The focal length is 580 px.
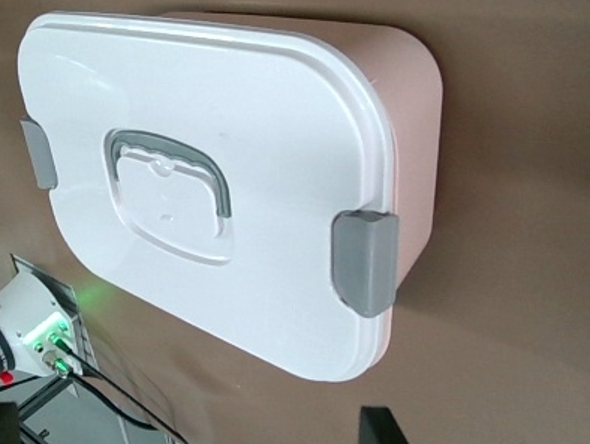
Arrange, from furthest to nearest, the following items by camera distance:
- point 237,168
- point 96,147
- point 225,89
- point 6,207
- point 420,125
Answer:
point 6,207, point 96,147, point 420,125, point 237,168, point 225,89

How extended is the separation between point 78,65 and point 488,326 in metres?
0.386

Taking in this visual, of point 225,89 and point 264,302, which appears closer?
point 225,89

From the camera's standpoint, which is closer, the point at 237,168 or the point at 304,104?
the point at 304,104

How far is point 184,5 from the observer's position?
1.704ft

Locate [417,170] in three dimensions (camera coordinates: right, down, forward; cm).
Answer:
(8.0, -3.5, 39.6)

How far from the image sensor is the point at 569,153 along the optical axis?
398mm

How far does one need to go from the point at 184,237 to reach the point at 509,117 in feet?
0.791

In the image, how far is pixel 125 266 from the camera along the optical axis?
0.489 meters

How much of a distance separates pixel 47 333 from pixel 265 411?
1.475 ft

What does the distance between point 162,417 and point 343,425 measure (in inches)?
16.57

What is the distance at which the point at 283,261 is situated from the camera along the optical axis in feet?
1.211

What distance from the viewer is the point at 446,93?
0.424 meters

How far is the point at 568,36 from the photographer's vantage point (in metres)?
0.364

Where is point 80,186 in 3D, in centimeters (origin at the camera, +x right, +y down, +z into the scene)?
(-18.0, -2.9, 47.0)

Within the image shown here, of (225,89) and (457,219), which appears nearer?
(225,89)

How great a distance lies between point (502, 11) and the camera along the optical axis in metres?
0.378

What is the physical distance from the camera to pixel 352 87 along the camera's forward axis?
0.294m

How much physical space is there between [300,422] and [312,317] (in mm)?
411

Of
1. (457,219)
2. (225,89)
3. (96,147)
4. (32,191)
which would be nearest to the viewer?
(225,89)

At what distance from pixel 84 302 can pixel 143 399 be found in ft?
0.662

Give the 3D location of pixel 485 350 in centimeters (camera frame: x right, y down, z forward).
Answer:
(16.1, 10.9, 51.6)

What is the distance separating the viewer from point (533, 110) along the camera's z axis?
39.7 centimetres
